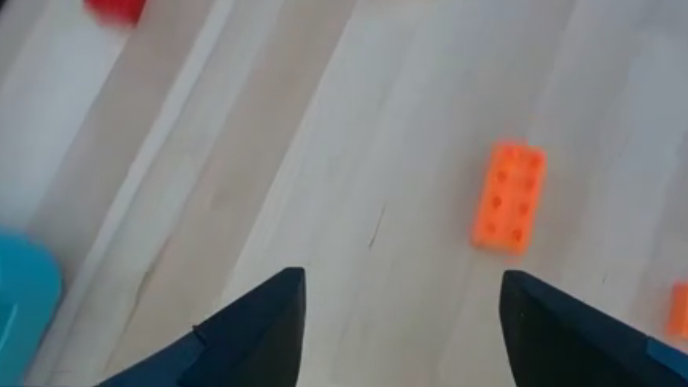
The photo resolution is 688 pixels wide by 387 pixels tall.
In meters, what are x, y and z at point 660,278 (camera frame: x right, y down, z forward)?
(0.194, 0.052, 0.306)

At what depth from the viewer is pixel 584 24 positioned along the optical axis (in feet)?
1.135

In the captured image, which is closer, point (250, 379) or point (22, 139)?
point (250, 379)

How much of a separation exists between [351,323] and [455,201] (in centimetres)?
10.1

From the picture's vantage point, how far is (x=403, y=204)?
1.074 feet

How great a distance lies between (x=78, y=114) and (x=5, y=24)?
0.312 ft

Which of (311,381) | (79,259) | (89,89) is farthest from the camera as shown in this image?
(89,89)

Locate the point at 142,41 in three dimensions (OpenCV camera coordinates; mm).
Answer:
(-142, -107, 367)

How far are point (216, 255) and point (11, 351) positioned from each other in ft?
0.403

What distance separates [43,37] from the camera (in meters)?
0.374

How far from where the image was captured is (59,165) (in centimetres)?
35.1

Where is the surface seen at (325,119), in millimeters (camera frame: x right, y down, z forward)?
(-12, -49, 344)

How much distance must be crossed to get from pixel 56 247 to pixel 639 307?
14.67 inches

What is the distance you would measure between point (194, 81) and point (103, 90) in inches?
2.56

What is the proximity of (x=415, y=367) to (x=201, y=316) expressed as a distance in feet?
0.449

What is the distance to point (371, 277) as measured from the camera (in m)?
0.319

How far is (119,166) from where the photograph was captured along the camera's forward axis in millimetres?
347

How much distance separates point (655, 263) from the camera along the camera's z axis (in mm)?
308

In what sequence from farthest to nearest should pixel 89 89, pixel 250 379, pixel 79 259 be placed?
pixel 89 89
pixel 79 259
pixel 250 379

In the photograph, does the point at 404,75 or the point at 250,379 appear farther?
the point at 404,75

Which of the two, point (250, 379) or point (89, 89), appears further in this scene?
point (89, 89)

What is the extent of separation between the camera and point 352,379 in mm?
306

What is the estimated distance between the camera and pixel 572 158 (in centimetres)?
32.6
